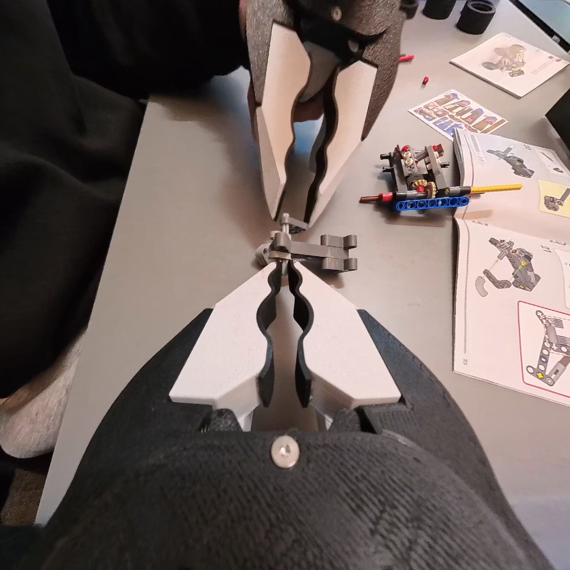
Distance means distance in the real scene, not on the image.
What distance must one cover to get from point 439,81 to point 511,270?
279mm

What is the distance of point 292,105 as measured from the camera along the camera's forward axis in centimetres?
14.3

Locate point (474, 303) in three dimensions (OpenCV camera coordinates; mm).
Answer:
(139, 14, 175)

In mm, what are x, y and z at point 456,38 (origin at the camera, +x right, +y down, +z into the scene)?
(257, -370, 358)

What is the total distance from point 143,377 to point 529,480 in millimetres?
205

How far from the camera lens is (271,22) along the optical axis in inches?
5.12

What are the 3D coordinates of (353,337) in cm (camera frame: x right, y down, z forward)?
(2.3, 1.8, 8.2)

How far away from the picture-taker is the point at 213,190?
0.704 ft

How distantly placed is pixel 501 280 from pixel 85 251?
32.1 cm

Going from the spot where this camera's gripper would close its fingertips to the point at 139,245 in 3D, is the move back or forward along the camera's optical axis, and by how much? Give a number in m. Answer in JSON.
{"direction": "forward", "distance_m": 0.035}

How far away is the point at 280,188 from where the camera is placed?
15.4cm

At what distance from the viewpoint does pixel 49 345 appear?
0.586ft

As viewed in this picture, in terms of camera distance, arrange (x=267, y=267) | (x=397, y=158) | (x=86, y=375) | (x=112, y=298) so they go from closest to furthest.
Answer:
1. (x=267, y=267)
2. (x=86, y=375)
3. (x=112, y=298)
4. (x=397, y=158)

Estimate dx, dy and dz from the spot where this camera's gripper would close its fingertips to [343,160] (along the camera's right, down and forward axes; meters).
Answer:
(0.038, -0.067, 0.004)

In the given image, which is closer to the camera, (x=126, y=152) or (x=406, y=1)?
(x=126, y=152)

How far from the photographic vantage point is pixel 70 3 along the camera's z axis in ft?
0.723

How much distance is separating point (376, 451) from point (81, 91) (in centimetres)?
33.0

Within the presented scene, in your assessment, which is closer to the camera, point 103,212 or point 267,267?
point 267,267

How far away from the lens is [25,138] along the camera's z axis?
0.527 feet

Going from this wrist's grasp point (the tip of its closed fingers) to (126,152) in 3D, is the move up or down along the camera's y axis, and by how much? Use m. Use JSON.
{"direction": "up", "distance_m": 0.112}

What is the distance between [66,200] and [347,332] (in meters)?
0.221

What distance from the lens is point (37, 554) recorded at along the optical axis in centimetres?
4.0

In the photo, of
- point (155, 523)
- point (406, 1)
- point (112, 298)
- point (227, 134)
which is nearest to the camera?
point (155, 523)

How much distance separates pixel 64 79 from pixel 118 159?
5.8cm

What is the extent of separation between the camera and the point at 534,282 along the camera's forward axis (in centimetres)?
18.2

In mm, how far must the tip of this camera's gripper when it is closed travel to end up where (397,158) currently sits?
159

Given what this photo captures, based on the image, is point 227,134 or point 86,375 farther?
point 227,134
